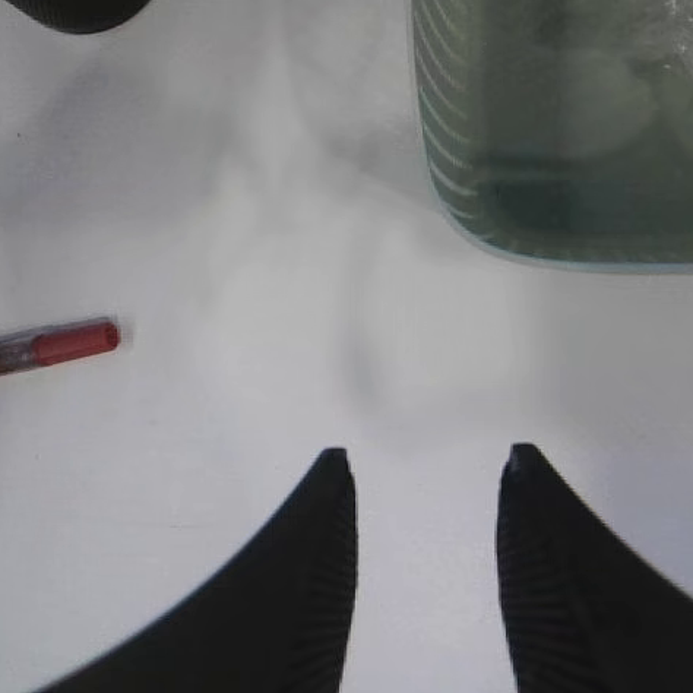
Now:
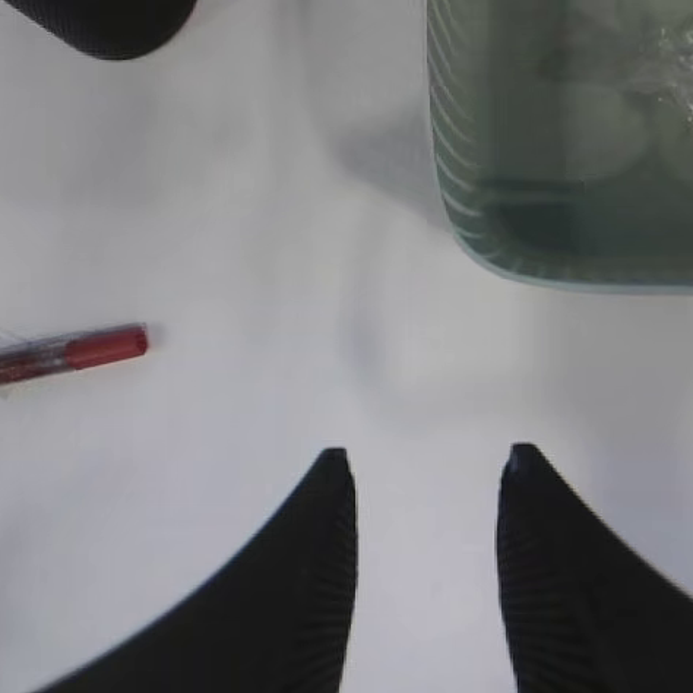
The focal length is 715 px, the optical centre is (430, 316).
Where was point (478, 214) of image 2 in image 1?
[472, 193]
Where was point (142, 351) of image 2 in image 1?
[112, 346]
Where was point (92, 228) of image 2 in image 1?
[58, 214]
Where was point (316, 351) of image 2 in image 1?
[300, 343]
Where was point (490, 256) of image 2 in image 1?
[484, 237]
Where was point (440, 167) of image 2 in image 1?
[429, 140]
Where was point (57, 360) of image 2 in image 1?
[23, 356]
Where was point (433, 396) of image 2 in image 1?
[426, 390]
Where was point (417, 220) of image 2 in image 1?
[406, 200]
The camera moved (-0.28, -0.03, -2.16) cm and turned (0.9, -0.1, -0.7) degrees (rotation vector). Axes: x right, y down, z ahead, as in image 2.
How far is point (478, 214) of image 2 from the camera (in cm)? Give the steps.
In image 1: (472, 193)
Lens distortion: small
Corrected for the turn = (472, 193) rotated by (-0.9, 0.1, 0.7) degrees = (475, 205)
Shift in y = 205 − 214 = -9 px, too small to triangulate
Depth by eye ≈ 31.0 cm
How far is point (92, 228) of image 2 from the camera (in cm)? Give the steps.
In image 1: (58, 214)
Lens distortion: small
Corrected for the turn = (58, 214) rotated by (-0.9, 0.1, 0.7) degrees = (62, 221)
Shift in x = 62 − 92 = -30 px
Pixels from centre = 62 − 430 = -368 px
Depth = (focal length × move right − pixels from centre × move ahead) / shift = (715 × (-0.28) − (-368) × (-2.16)) / (-30) = (-200.2 − 794.88) / (-30) = -995.08 / (-30) = 33.2 cm
